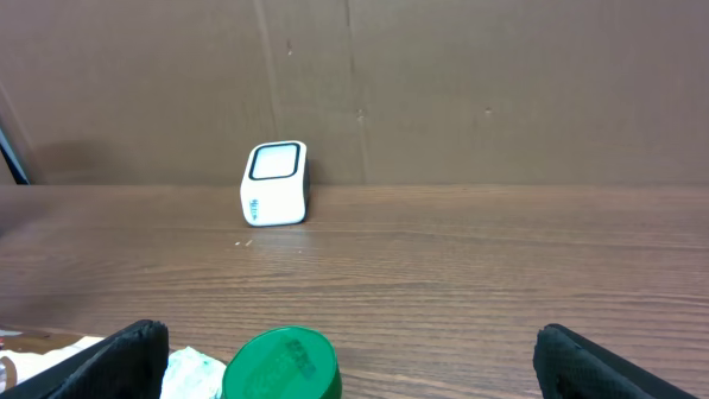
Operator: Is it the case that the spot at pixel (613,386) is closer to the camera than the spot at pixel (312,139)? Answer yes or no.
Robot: yes
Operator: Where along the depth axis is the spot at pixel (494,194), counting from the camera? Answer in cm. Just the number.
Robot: 57.2
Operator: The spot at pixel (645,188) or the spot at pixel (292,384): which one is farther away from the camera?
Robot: spot at pixel (645,188)
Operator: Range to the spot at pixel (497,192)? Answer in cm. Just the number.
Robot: 57.5
